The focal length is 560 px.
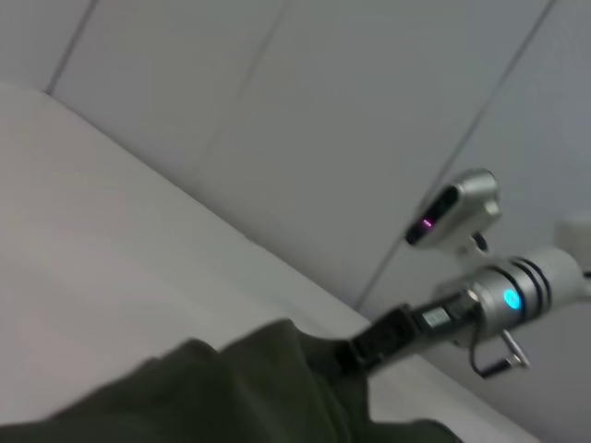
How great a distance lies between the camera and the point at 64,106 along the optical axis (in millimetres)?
1142

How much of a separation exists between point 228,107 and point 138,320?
24.80 inches

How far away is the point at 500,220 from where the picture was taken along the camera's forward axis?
2.758 ft

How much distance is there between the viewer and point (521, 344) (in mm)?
820

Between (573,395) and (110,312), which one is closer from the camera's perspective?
(110,312)

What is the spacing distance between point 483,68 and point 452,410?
50.0cm

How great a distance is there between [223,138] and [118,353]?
2.200 feet

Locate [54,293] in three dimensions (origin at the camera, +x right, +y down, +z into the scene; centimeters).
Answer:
(-18.3, 5.3, 44.1)

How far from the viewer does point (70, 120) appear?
1066mm

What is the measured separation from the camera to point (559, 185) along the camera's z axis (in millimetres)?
813

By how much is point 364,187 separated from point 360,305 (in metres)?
0.19

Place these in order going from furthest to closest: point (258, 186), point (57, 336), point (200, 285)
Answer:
point (258, 186), point (200, 285), point (57, 336)

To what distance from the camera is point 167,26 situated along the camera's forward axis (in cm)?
107.7

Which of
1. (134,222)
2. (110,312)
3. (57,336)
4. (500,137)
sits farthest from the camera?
(500,137)

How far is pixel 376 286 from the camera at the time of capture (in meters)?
0.91

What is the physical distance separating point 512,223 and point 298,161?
35.7 centimetres

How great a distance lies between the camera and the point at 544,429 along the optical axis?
79.8 centimetres

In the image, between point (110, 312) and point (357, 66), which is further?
point (357, 66)

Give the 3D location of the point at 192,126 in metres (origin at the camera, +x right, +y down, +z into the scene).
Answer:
(-0.181, -0.185, 1.054)

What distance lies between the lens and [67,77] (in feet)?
3.80

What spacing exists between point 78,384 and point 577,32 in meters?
0.80

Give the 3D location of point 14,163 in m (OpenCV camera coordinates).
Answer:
(-0.329, -0.074, 0.679)

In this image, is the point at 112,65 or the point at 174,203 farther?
the point at 112,65
